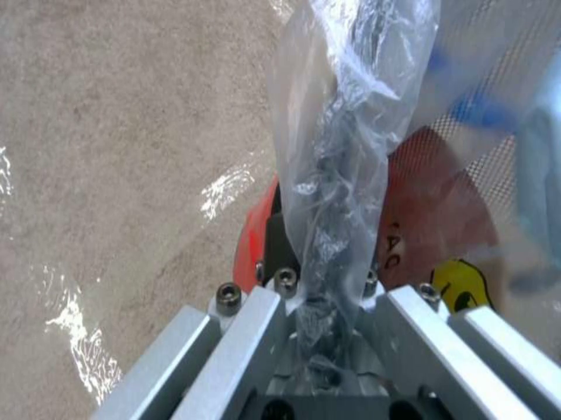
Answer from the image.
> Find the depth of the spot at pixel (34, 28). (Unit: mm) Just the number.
473
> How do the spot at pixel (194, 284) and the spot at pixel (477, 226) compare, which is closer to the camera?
spot at pixel (477, 226)
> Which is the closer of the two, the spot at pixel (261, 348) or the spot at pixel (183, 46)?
spot at pixel (261, 348)
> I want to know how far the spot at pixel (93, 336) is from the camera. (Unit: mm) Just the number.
399
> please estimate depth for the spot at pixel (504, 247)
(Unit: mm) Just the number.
192
